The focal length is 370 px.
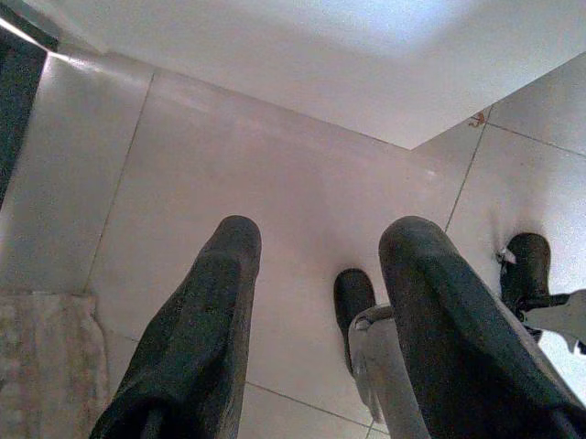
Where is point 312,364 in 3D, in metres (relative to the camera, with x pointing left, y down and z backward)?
(-0.028, 0.255, -0.649)

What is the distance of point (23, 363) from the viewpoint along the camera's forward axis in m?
0.650

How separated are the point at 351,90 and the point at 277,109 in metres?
0.232

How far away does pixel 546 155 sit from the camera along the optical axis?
63.1cm

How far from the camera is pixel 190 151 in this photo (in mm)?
663

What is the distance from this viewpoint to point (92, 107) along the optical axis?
67.4 cm

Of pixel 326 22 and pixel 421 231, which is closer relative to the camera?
pixel 421 231

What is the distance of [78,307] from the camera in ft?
2.151

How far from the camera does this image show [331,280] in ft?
2.130

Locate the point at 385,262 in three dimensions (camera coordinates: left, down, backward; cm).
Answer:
(-2.5, 1.2, -10.4)

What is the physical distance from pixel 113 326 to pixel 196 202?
0.266m

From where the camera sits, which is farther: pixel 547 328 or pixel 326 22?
pixel 547 328

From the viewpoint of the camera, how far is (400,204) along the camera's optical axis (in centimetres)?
64.3

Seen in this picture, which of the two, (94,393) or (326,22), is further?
(94,393)

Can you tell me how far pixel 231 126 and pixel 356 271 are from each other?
0.335 meters

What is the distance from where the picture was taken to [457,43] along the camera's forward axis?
10.68 inches

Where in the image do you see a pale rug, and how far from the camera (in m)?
[46,366], 0.649 m

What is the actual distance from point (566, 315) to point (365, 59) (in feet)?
1.378
